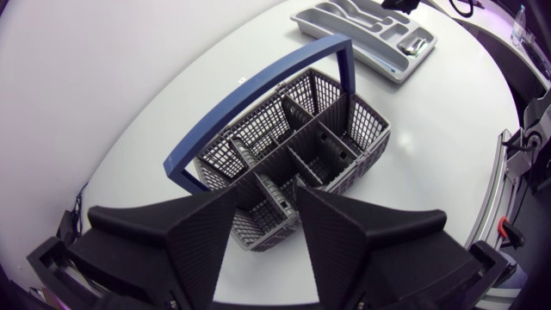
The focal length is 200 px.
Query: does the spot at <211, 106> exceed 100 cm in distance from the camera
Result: no
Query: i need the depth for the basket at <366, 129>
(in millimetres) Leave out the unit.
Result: 255
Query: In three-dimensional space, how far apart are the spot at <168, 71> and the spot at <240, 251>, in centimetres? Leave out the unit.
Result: 59.9
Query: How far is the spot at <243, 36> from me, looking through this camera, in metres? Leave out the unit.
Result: 0.597
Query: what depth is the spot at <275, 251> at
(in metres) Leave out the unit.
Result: 0.274
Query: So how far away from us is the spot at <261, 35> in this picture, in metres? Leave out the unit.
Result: 0.568
